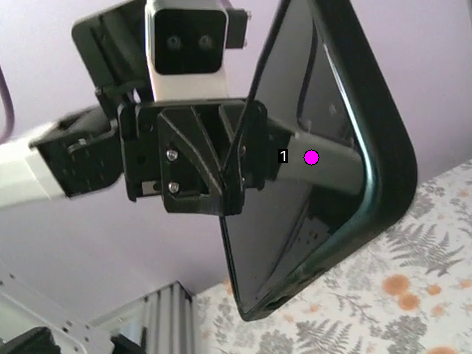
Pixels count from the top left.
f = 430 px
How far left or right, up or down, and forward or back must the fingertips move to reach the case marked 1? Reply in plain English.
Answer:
Move the gripper 0.4 inches right, 1.2 inches up and 1.9 inches forward.
